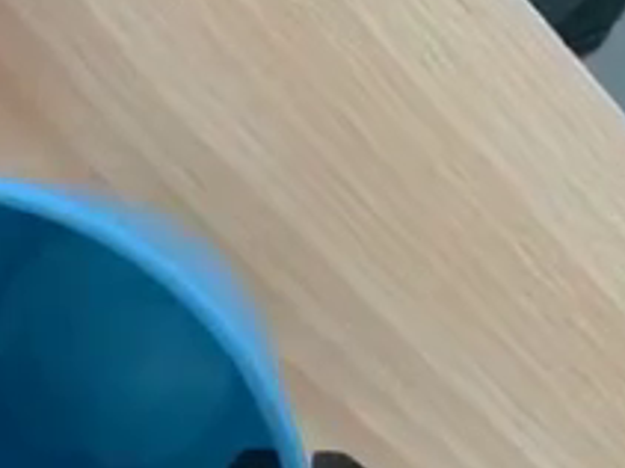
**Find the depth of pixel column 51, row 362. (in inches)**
~7.2 in

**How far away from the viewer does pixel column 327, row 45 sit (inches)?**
~8.8 in

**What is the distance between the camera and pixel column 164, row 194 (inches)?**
~8.7 in

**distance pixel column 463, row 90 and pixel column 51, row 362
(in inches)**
~4.4 in

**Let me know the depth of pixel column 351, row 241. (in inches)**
~8.8 in

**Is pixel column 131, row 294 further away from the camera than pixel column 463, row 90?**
no

